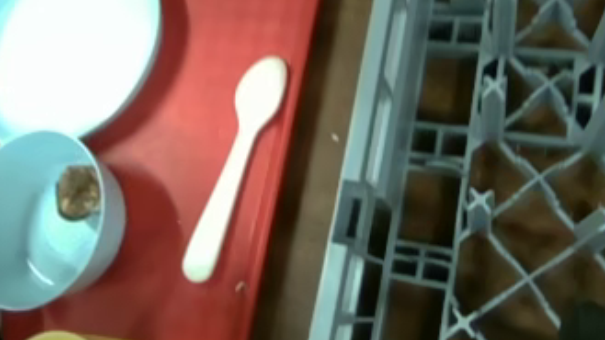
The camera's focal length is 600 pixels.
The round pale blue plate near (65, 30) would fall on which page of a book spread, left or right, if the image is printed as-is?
left
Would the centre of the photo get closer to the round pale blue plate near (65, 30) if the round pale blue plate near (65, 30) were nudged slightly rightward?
yes
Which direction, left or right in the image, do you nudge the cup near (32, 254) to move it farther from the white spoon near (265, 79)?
left
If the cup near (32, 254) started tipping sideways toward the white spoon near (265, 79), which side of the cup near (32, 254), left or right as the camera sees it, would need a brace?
right
